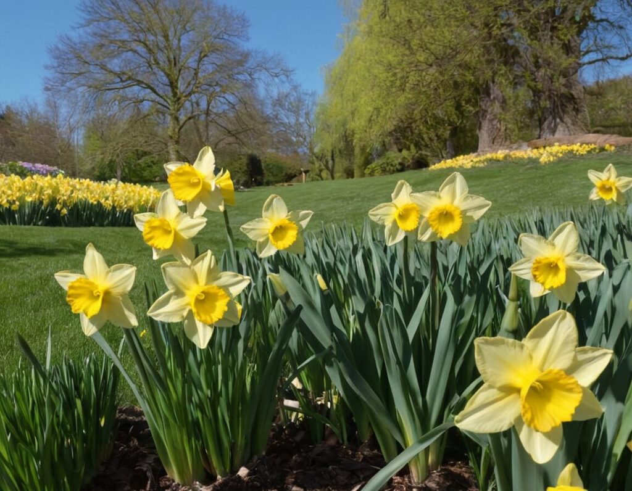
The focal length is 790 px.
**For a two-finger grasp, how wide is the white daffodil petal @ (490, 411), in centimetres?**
2.9 cm

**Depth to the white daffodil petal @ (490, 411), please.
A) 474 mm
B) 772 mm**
A

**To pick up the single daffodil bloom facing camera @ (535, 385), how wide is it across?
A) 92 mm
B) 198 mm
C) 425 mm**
A

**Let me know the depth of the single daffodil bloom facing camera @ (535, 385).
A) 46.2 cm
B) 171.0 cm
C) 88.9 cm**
A

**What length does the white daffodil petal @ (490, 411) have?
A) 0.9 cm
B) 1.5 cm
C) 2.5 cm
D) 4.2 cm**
D

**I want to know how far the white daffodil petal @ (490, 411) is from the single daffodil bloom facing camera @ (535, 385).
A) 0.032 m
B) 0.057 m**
A

